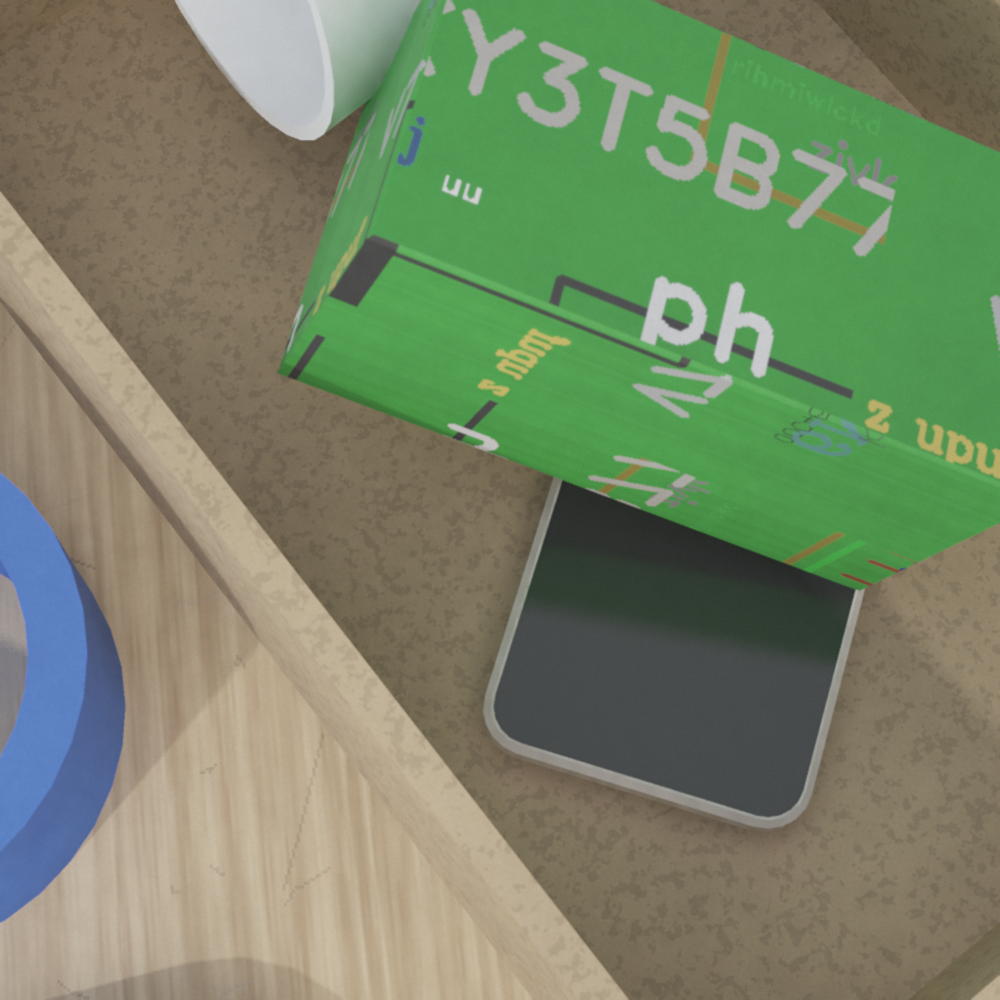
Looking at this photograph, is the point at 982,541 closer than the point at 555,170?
No

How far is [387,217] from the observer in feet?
1.073

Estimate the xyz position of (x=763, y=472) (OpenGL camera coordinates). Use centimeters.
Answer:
(4.9, 0.5, -37.1)

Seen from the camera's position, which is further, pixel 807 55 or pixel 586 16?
pixel 807 55

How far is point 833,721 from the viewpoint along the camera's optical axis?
418mm

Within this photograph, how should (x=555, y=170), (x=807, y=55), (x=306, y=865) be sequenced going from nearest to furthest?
(x=555, y=170) < (x=306, y=865) < (x=807, y=55)

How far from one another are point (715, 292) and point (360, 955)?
6.11 inches

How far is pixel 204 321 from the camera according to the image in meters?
0.441

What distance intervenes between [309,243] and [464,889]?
0.500 feet

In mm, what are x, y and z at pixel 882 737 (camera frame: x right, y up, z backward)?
(80, -49, -417)

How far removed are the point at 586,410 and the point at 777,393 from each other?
0.130 ft

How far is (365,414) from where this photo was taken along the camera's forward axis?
1.429ft

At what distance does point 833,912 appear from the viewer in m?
0.406

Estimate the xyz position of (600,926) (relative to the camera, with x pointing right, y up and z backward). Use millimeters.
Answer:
(20, -86, -404)

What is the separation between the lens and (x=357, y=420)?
435 mm

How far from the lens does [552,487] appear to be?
42.5cm

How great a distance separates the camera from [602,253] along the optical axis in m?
0.338

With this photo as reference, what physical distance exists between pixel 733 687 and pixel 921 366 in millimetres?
89

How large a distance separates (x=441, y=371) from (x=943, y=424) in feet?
0.296

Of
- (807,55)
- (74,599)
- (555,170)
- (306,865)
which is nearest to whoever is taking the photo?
(555,170)

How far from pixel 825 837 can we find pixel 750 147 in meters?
0.145

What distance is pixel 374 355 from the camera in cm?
36.7
